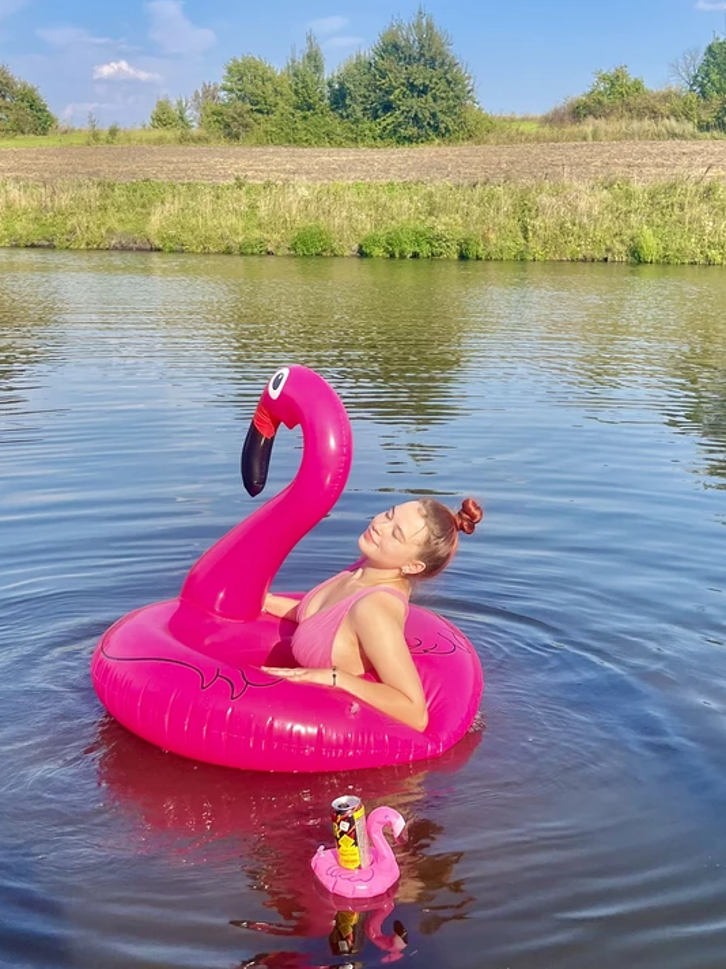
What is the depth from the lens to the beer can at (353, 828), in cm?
359.4
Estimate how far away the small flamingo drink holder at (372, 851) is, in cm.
364.3
